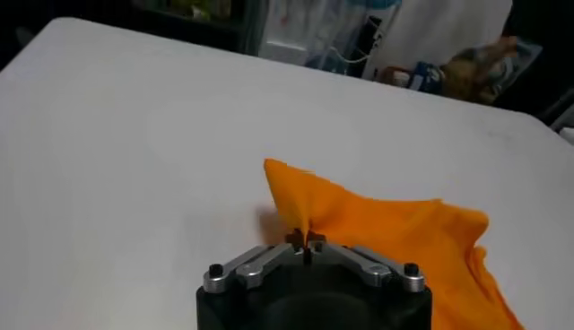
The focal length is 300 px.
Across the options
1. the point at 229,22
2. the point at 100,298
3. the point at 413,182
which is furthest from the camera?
the point at 229,22

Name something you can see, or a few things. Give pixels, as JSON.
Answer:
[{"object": "shirt", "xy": [395, 233]}]

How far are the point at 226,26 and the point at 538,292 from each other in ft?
5.412

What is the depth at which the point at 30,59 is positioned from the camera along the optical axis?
367mm

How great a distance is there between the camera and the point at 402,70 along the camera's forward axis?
7.681ft

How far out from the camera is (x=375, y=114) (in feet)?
1.825

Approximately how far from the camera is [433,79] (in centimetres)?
220.0

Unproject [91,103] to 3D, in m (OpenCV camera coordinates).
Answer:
(-0.235, -0.076, 0.345)

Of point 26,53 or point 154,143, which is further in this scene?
point 26,53

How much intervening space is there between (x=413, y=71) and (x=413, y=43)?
0.230 m

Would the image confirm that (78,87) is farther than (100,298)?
Yes

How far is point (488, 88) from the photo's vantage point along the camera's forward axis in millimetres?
2306

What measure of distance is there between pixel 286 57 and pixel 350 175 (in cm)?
142.1

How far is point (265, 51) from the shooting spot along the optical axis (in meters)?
1.608

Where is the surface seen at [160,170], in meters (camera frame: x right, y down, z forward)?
(-0.134, 0.003, 0.304)

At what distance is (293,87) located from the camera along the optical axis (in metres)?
0.531

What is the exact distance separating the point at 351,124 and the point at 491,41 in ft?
8.535

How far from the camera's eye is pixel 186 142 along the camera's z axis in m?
0.346
